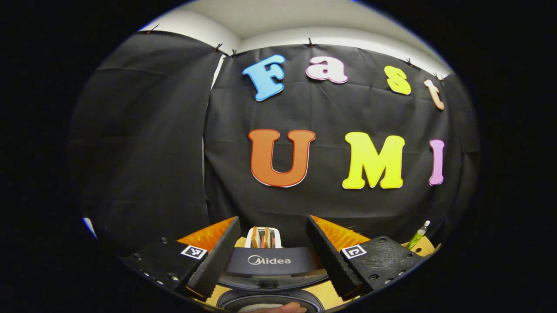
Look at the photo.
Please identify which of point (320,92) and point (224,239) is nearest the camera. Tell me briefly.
Point (224,239) sits closer.
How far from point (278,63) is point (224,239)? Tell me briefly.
Close to 95.4 cm.
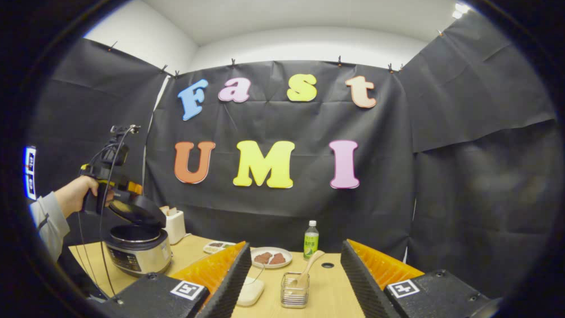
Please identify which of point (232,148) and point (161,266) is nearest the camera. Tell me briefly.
Point (161,266) sits closer.
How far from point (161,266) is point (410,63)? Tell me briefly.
Close to 185.4 cm.
